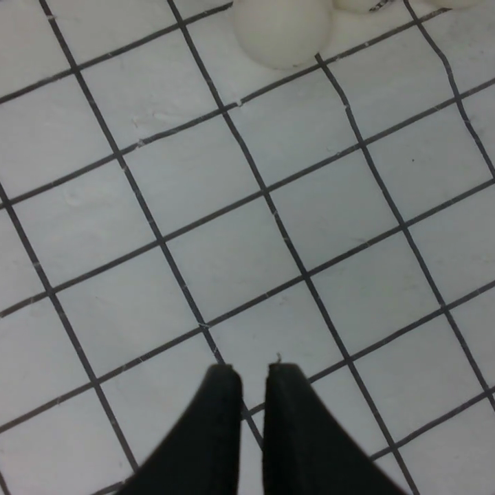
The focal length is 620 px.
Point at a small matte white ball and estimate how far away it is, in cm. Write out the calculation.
Pixel: (282, 26)
Edge pixels: (235, 34), (329, 34)
Size in the image = 329 - 235 = 94 px
Real size ≈ 4.0 cm
Distance from the camera = focal length · real size / size in the image = 620 · 4.0 / 94 = 26.4 cm
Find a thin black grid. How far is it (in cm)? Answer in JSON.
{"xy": [87, 386], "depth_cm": 24.7}
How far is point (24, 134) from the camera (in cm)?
25.4
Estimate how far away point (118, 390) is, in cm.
24.8
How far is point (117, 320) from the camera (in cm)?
25.1
